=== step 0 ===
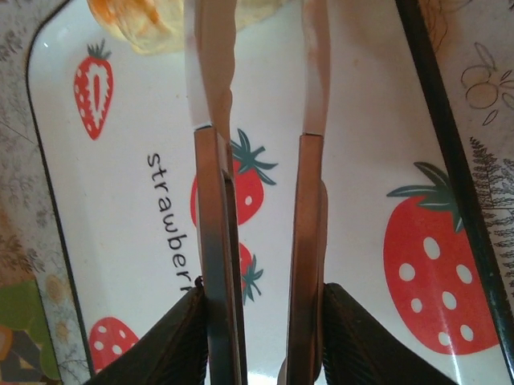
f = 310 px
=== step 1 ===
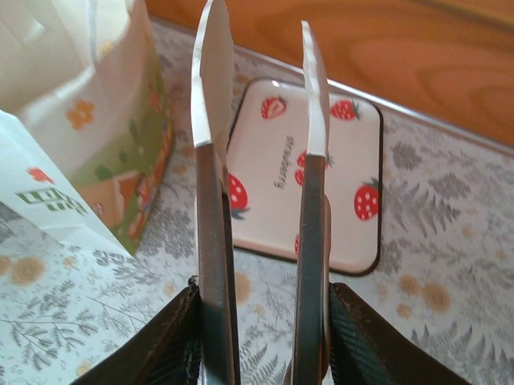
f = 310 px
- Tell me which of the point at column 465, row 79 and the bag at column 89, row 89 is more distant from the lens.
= point at column 465, row 79
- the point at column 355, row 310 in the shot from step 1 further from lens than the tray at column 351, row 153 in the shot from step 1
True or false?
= false
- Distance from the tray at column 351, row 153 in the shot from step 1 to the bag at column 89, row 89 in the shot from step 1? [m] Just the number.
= 0.429
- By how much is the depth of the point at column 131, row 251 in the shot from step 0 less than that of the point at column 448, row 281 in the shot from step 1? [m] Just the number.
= 0.236
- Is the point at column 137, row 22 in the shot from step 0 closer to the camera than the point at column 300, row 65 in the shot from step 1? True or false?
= true
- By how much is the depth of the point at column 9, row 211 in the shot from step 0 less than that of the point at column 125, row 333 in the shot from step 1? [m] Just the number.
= 0.079
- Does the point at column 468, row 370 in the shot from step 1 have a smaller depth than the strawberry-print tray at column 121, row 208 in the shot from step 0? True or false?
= false
